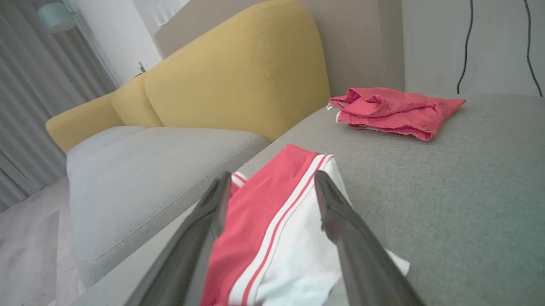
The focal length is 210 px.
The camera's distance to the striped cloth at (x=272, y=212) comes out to 18.1 centimetres.
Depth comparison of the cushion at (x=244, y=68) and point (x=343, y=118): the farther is the cushion at (x=244, y=68).
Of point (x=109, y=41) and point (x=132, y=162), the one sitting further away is point (x=109, y=41).
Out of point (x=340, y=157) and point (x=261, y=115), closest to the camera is point (x=340, y=157).
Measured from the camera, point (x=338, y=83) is 79.2 centimetres away.
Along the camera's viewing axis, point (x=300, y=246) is 14.3 centimetres out.
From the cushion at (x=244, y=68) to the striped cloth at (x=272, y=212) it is 55.7 centimetres.
